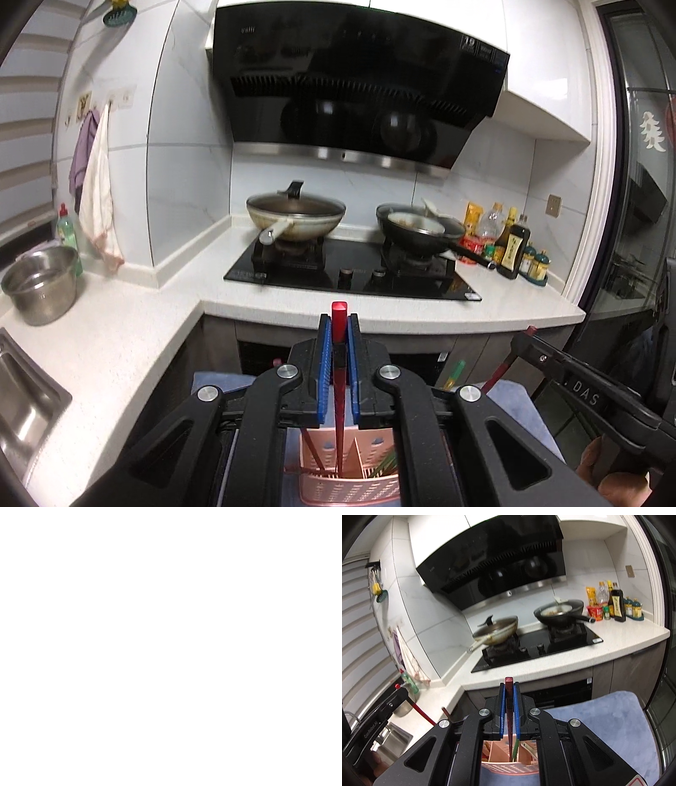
Operator: Is the gap between the camera and the caddy at (509, 766) smaller than 40 centimetres?
Robot: Yes
Operator: What depth does the camera see point (603, 706) at in centimeters? No need to be exact.
Robot: 31
Operator: Work out how far point (429, 662) is from the camera's viewpoint. Use centimeters. No need to be exact.
Robot: 65
Operator: how about point (521, 691), is it farther than 30 centimetres from the camera
Robot: Yes
Operator: In this photo, does point (444, 691) lie less than 40 centimetres from the point the shot was taken from?
Robot: No
Operator: Is point (493, 745) or point (424, 732) the nearer one?
Robot: point (493, 745)
